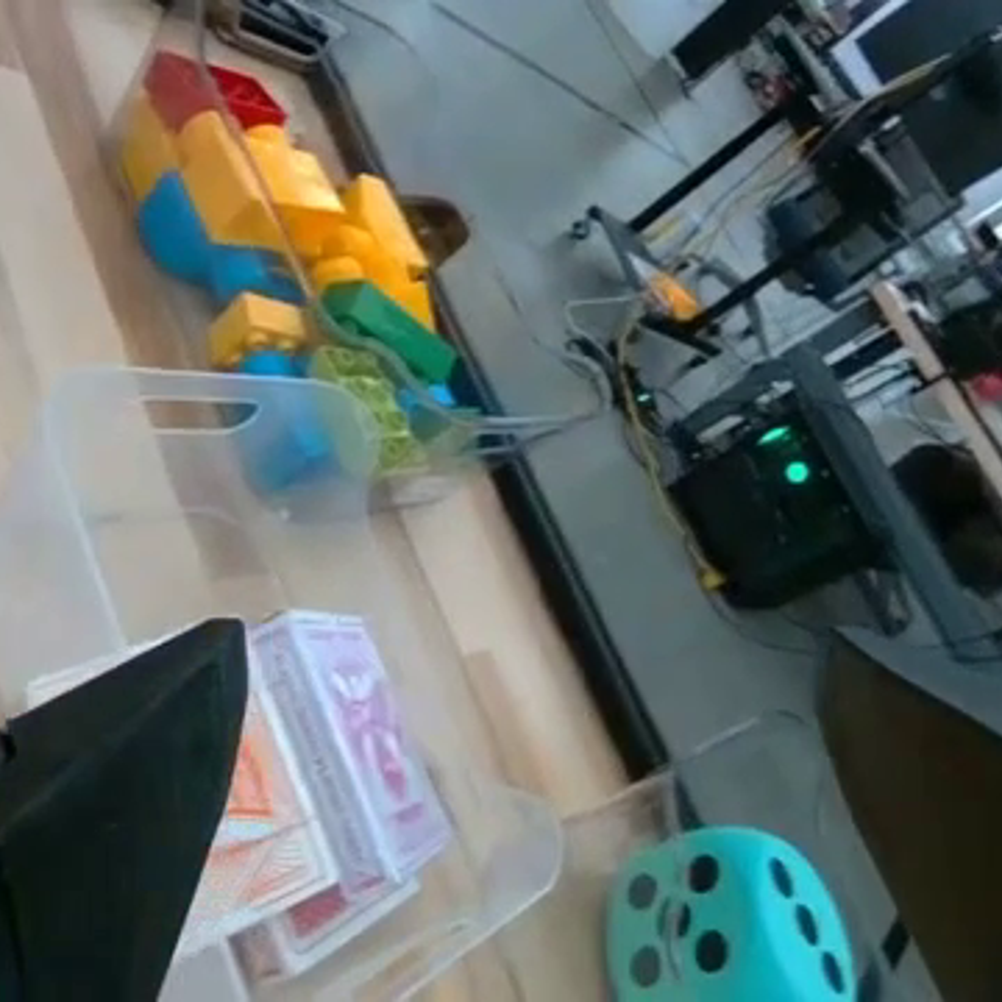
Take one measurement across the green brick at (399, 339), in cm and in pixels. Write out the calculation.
Actual size ≈ 7.1 cm
Opposite edges: (335, 288), (446, 376)
Size in pixels = √((446 - 335)² + (376 - 288)²) = 142 px
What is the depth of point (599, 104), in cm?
458.1
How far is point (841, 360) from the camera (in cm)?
315.6
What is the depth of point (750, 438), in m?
2.907
